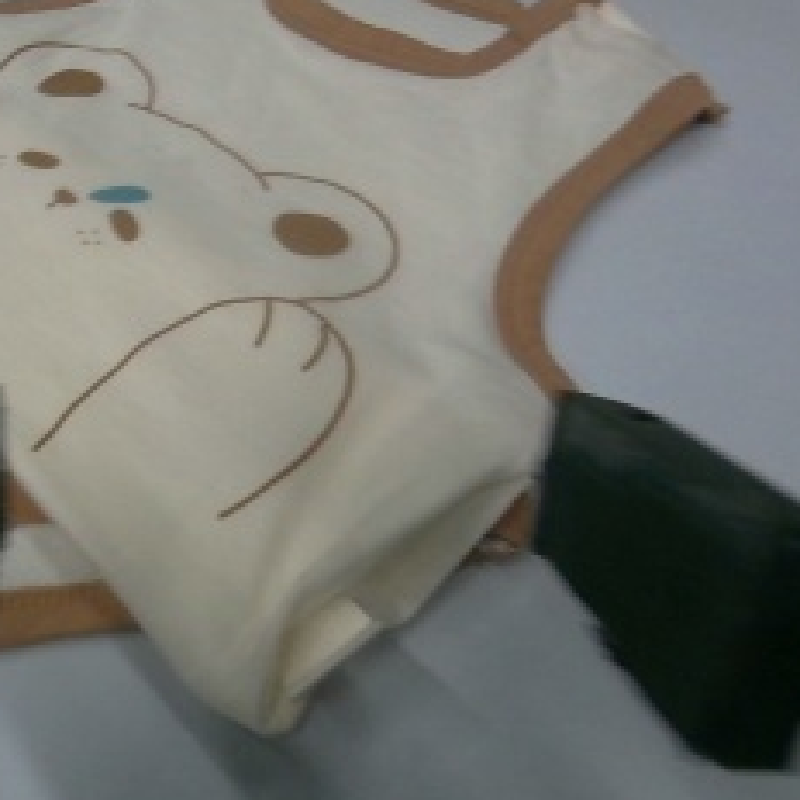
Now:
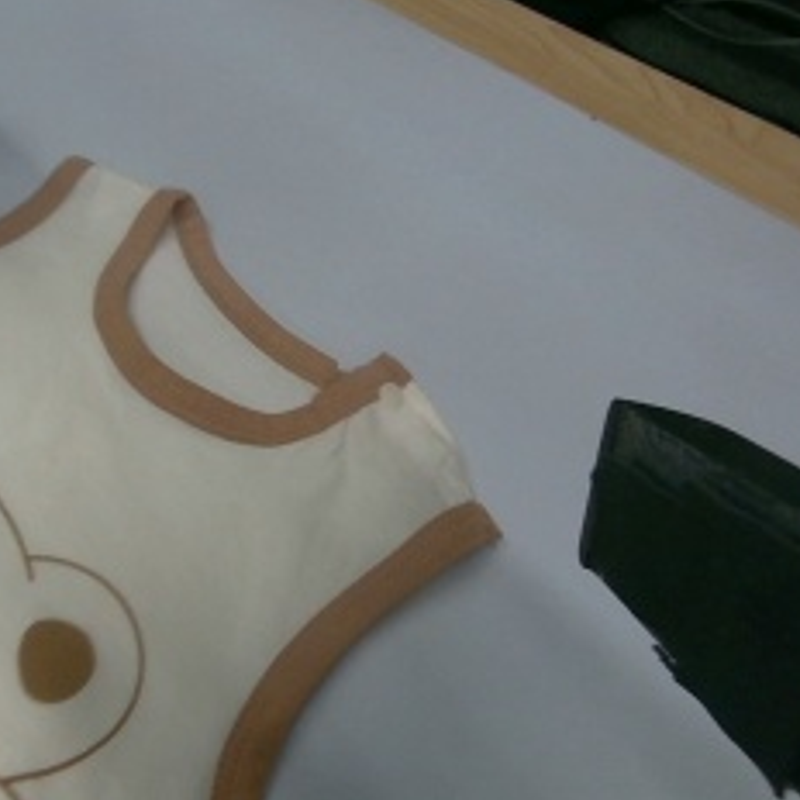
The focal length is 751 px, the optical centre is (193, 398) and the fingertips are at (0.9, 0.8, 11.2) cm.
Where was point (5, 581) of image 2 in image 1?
[242, 191]
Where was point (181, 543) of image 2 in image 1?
[403, 149]
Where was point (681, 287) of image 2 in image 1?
out of view
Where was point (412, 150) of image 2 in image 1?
out of view
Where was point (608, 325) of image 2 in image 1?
out of view
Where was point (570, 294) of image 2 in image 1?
out of view
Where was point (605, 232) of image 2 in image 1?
out of view
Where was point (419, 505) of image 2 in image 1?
[636, 87]
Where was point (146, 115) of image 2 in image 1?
out of view
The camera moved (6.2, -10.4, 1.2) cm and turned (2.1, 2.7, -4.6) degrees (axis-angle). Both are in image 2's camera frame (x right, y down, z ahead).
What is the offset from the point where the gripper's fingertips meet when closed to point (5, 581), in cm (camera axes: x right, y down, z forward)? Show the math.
In image 1: (242, 191)
Lens distortion: small
Without the rotation = (242, 191) rotated by (-2.1, -2.7, 4.6) degrees = (221, 224)
Parallax in y = 224 − 581 = -357 px
Pixels from centre = 224 − 398 = -174 px
Depth = (focal length × move down − pixels from centre × move ahead) ÷ parallax = (751 × (-10.4) − (-174) × 1.2) ÷ (-357) = (-7810.4 − (-208.8)) ÷ (-357) = -7601.6 ÷ (-357) = 21.3 cm
Right of the camera = (x − centre x) × depth ÷ focal length = (5 − 193) × 21.3 ÷ 751 = -5.3 cm
Down from the camera = (y − centre y) × depth ÷ focal length = (581 − 398) × 21.3 ÷ 751 = 5.2 cm
From the fingertips = (right, down, depth) − fingertips = (-5.3, 5.2, 21.3) − (0.9, 0.8, 11.2) = (-6.2, 4.4, 10.1) cm
Would the fingertips close on that exact spot? no
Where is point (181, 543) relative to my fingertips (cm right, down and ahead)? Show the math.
In image 1: (403, 149)
Lens distortion: small
Without the rotation = (403, 149) rotated by (-2.1, -2.7, 4.6) degrees = (381, 198)
Parallax in y = 198 − 543 = -345 px
Pixels from centre = 198 − 398 = -200 px
Depth = (focal length × move down − pixels from centre × move ahead) ÷ parallax = (751 × (-10.4) − (-200) × 1.2) ÷ (-345) = (-7810.4 − (-240)) ÷ (-345) = -7570.4 ÷ (-345) = 21.9 cm
Right of the camera = (x − centre x) × depth ÷ focal length = (181 − 193) × 21.9 ÷ 751 = -0.3 cm
Down from the camera = (y − centre y) × depth ÷ focal length = (543 − 398) × 21.9 ÷ 751 = 4.2 cm
From the fingertips = (right, down, depth) − fingertips = (-0.3, 4.2, 21.9) − (0.9, 0.8, 11.2) = (-1.2, 3.4, 10.7) cm
Would the fingertips close on that exact spot? no
